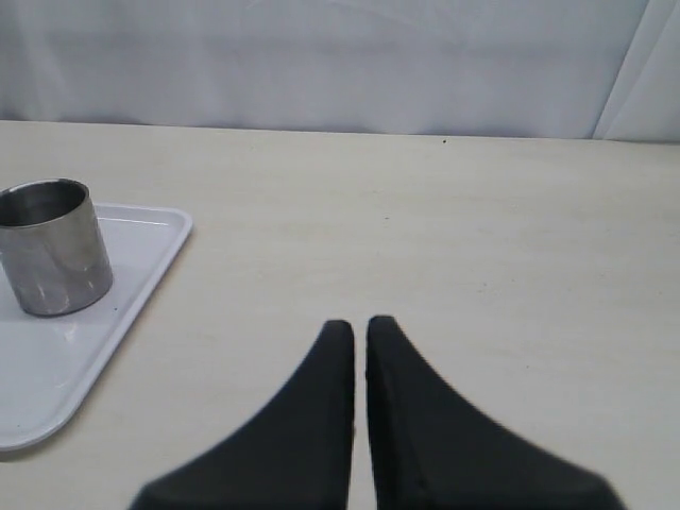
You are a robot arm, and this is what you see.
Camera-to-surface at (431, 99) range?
About 655 millimetres
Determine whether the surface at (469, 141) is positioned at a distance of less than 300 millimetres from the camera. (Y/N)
N
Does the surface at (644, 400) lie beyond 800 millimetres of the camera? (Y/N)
N
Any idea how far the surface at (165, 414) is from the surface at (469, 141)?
About 498 millimetres
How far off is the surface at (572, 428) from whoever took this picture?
About 325 millimetres
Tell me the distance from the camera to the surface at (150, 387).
About 343 millimetres
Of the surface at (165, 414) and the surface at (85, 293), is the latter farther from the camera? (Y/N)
Y
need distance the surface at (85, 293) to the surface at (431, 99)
About 453 millimetres
